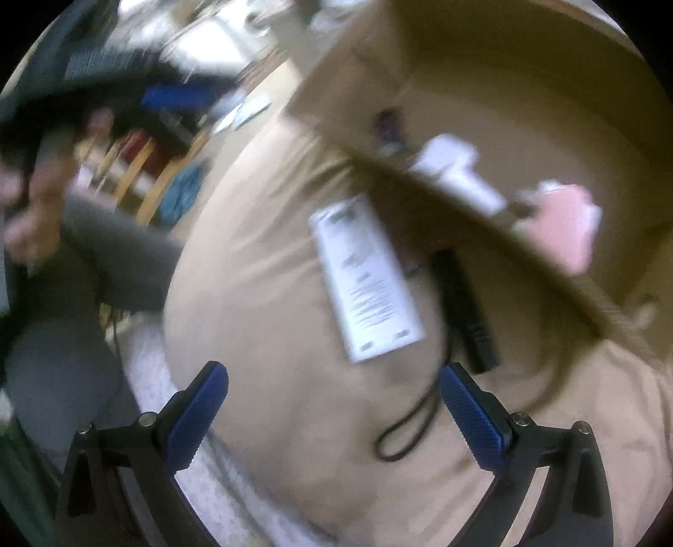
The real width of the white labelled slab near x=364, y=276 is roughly 5.6 cm.
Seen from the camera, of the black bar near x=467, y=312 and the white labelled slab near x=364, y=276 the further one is the white labelled slab.
